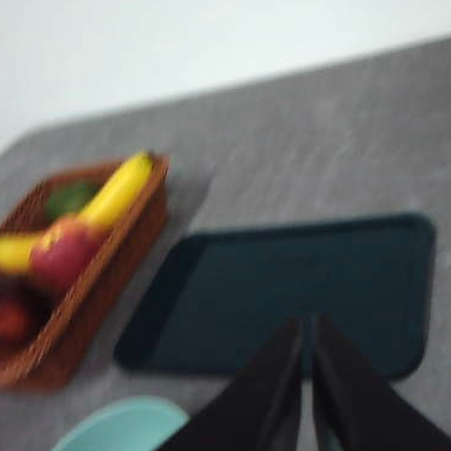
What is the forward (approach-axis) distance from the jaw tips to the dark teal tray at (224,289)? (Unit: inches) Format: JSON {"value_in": 12.9}
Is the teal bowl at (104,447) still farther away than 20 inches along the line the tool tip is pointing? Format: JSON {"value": false}
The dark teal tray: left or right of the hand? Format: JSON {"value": "left"}
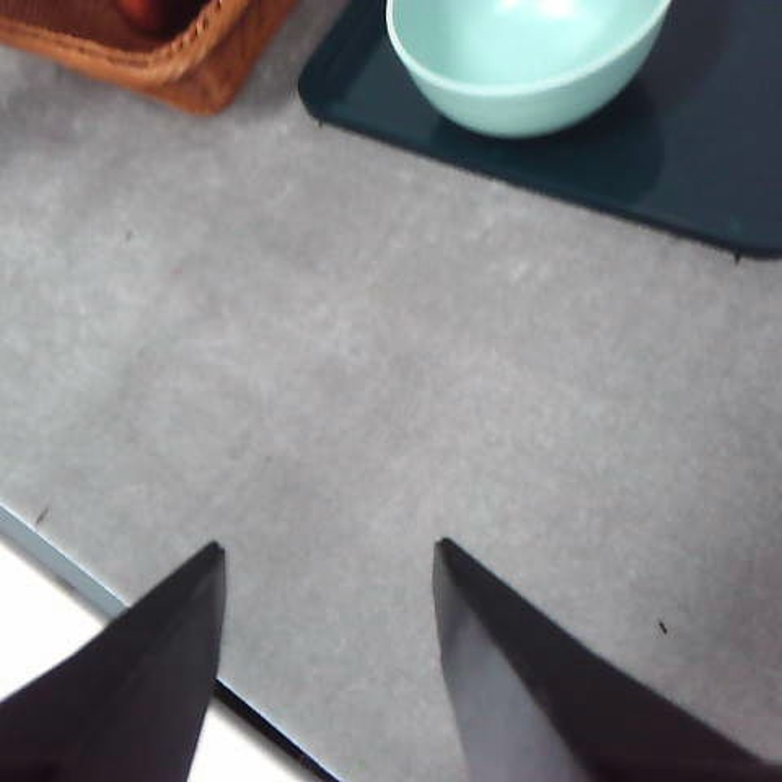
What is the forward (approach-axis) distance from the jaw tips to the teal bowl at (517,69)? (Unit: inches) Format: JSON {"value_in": 11.6}
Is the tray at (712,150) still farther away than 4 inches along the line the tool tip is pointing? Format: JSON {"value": true}
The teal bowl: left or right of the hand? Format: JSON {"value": "right"}
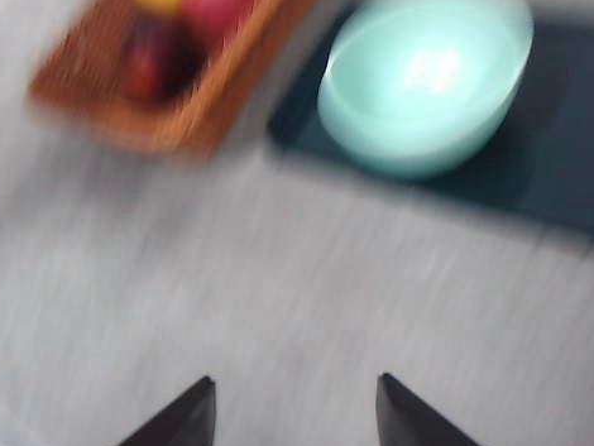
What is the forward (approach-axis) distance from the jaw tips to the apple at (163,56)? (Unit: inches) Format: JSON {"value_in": 15.2}
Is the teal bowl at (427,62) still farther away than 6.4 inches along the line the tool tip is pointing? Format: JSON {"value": true}
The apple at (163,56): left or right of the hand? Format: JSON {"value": "left"}
